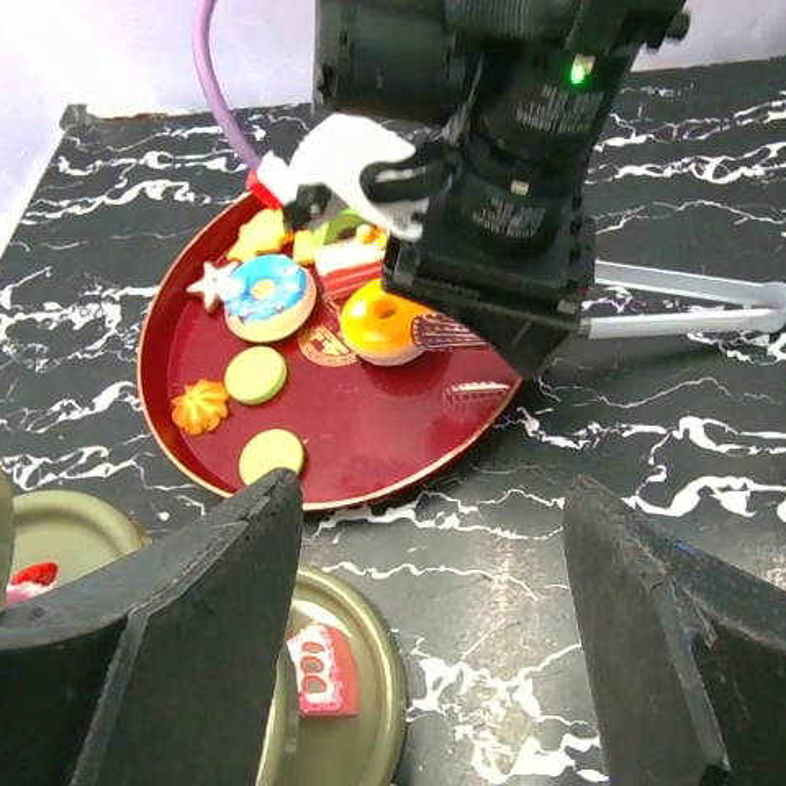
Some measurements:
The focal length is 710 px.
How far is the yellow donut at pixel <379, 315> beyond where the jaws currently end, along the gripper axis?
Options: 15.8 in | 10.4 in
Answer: 10.4 in
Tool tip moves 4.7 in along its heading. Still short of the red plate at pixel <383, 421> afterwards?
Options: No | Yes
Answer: Yes
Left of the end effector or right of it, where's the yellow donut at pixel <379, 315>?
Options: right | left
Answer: left
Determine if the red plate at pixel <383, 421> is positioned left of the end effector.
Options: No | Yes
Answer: Yes
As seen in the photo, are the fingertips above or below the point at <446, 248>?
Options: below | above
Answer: below
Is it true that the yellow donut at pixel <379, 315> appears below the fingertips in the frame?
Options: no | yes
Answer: no
